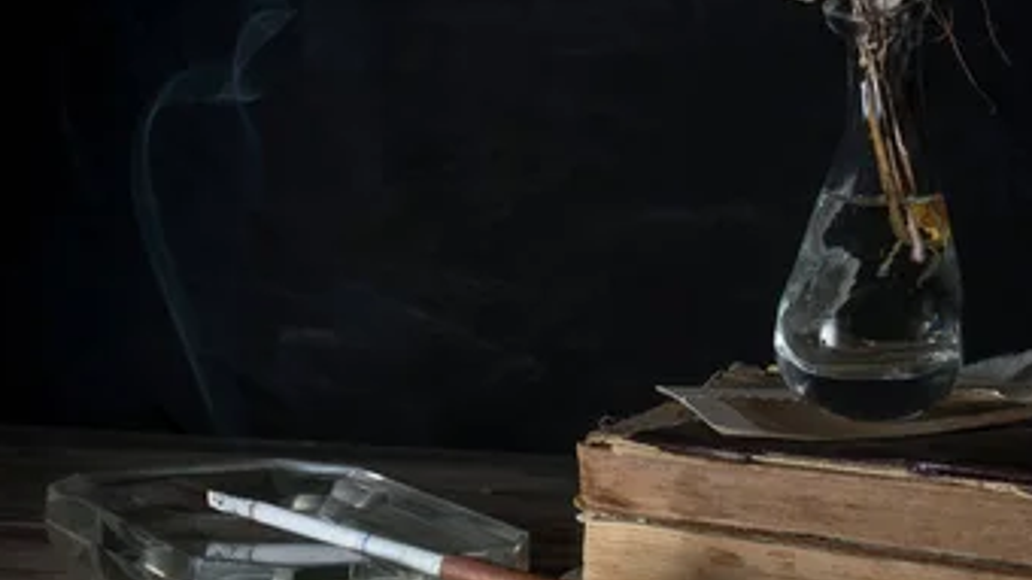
(1) How far does the glass vase lie from the point of view of this shot?
Solution: Maybe 1.088 meters.
(2) By what amount is point (475,341) deeper than point (638,487)?
Solution: Just about 0.293 meters.
(3) Please identify which of point (635,235) and the old book near (1009,535) is nearest the camera.
Solution: The old book near (1009,535) is closer to the camera.
(4) Give the depth of the glass ashtray relative to the camera.
Solution: It's about 1.029 meters away.
(5) How far does point (672,520) lie from the point of view of this shot?
Solution: It's roughly 1.068 meters from the lens.
(6) What's the length of the vector from the old book near (1009,535) to the glass vase near (875,244)?
Solution: I get 0.112 meters.
(7) Could you tell me how far apart the glass ashtray near (277,566) and point (475,341) really are?
Solution: Roughly 0.342 meters.
